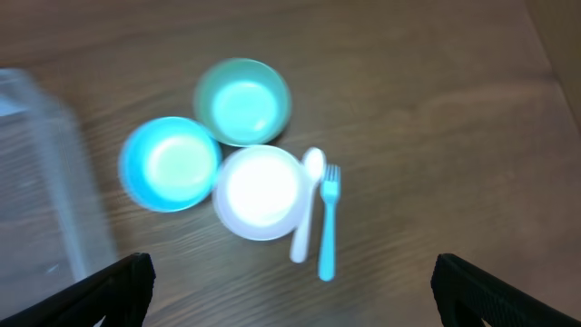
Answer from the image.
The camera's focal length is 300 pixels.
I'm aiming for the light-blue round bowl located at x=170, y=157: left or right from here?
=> left
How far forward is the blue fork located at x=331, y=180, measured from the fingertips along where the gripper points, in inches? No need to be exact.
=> 12 inches
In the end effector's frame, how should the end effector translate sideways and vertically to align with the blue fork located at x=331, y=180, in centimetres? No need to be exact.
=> right by 6 centimetres; down by 13 centimetres
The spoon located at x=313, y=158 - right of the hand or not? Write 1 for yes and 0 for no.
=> 1
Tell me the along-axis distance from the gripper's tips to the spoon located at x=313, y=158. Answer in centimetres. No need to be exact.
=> 32 centimetres
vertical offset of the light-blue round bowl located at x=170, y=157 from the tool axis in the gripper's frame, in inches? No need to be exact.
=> down by 4 inches
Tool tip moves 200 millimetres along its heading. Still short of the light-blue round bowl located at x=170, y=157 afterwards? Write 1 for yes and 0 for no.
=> 1
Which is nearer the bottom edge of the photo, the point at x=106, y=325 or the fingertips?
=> the point at x=106, y=325
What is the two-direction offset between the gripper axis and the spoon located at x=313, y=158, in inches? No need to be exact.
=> right by 1 inch; down by 4 inches
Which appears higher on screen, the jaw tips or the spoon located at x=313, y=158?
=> the spoon located at x=313, y=158
